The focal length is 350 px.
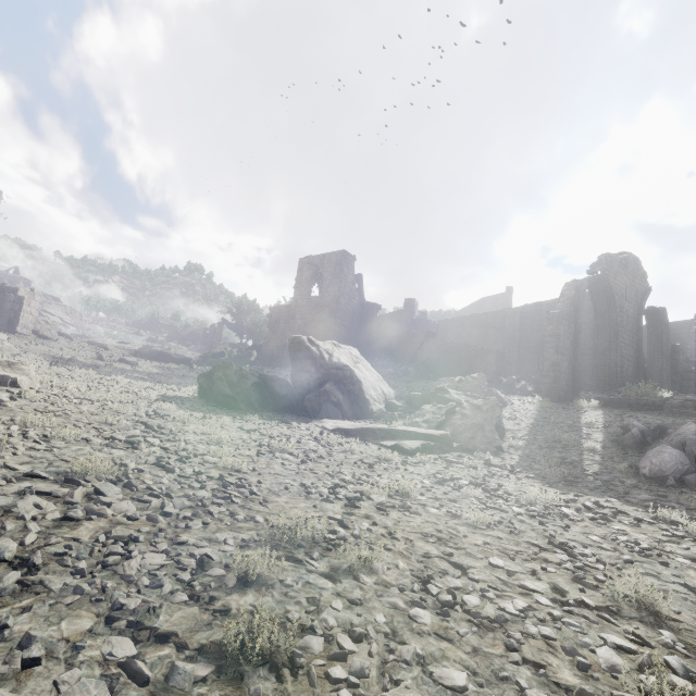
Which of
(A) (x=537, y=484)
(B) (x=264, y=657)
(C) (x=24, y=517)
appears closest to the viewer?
(B) (x=264, y=657)

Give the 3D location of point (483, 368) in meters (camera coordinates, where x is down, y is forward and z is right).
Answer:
(1.11, 19.25, 7.49)

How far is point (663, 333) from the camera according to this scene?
20.0 m

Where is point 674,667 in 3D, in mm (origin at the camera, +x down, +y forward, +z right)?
(1726, 1882, 1767)

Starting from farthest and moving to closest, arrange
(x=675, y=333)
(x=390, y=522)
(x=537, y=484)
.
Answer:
(x=675, y=333) → (x=537, y=484) → (x=390, y=522)

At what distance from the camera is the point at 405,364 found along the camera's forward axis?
25.2 meters

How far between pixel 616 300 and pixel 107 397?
21.2 meters

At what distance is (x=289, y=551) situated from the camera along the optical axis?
265 centimetres

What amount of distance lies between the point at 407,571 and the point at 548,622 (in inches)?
36.5

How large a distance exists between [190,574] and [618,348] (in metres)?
20.4

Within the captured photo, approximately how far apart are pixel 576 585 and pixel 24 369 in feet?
36.0

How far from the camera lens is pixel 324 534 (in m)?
2.99

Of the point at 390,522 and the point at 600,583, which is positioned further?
the point at 390,522

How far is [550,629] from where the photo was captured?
2104mm

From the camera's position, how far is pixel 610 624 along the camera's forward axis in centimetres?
228

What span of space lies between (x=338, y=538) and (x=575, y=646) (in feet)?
5.64

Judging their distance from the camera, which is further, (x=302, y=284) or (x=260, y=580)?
(x=302, y=284)

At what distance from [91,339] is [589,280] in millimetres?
46656

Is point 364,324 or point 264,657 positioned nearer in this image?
point 264,657

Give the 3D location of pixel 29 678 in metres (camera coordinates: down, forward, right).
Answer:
(1.21, 1.27, -1.16)

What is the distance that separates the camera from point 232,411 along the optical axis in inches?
475

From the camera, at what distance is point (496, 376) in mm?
18297

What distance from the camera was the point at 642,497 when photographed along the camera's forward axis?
5719mm
